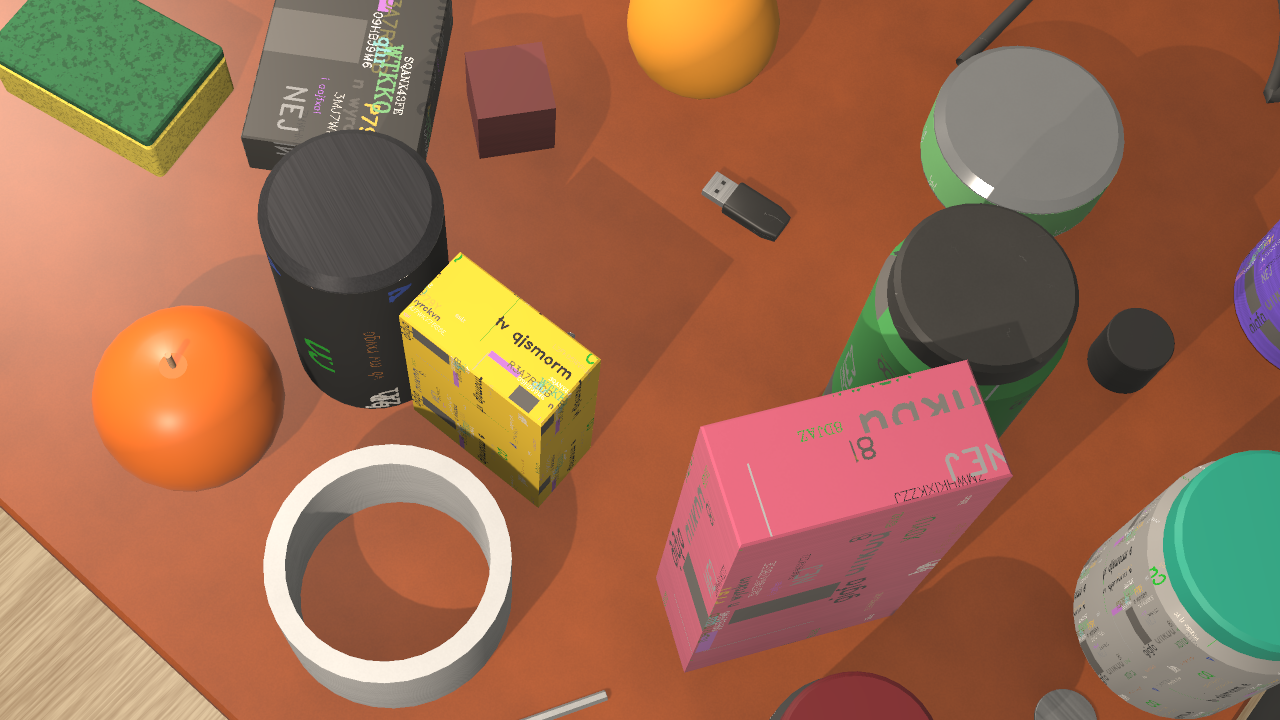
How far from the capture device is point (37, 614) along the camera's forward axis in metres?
1.527

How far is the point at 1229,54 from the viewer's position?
784 millimetres

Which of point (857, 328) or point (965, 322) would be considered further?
point (857, 328)

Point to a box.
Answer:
[824, 511]

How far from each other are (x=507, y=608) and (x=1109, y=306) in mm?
300

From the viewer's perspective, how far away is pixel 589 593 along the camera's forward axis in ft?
2.170

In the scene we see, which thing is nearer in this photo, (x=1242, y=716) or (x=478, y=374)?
(x=478, y=374)

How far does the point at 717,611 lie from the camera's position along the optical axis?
1.844 ft

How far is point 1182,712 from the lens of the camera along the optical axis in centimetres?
64.1

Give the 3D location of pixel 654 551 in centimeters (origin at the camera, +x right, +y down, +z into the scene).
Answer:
(0.6, 7.8, 67.0)

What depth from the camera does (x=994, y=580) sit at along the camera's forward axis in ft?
2.215

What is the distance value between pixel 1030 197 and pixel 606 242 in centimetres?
18.4

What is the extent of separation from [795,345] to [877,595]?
0.134 m

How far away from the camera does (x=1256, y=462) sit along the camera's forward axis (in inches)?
22.94

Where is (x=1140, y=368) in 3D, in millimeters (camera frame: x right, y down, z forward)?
(209, 4, 686)

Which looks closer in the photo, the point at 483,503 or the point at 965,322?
the point at 965,322

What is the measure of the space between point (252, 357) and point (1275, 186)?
0.466 meters

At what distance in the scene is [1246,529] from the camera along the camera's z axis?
22.55 inches
